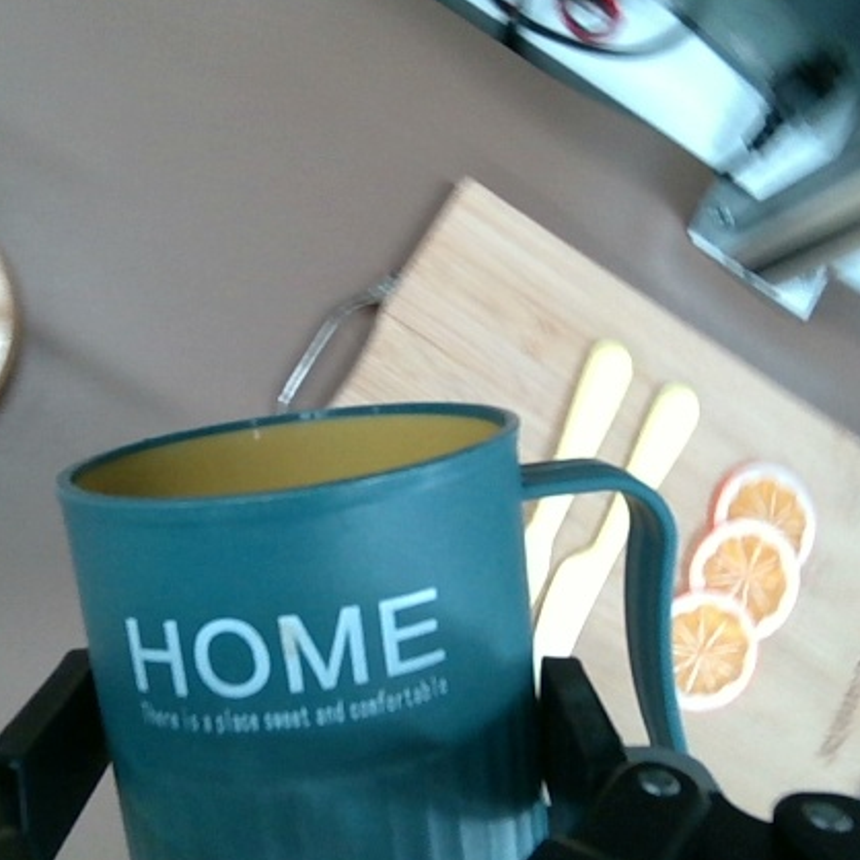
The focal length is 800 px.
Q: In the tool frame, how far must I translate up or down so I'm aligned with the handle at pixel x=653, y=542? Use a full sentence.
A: The up/down move of the end effector in its own frame that lines it up with the handle at pixel x=653, y=542 is 1.3 inches up.
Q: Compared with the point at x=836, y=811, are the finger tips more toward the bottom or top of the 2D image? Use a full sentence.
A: The finger tips are nearer the top of the 2D image than the point at x=836, y=811.
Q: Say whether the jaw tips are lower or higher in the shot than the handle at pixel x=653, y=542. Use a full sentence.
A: The jaw tips are lower in the shot.
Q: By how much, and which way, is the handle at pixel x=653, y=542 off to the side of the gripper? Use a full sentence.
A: The sideways correction needed to align the end effector with the handle at pixel x=653, y=542 is 2.7 inches to the right.
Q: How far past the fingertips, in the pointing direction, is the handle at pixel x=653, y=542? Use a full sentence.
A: Along where the gripper points, the separation between its tips and the handle at pixel x=653, y=542 is 0.3 inches.
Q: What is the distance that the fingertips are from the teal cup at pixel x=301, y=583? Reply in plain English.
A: Distance from the fingertips to the teal cup at pixel x=301, y=583: 2.8 inches.
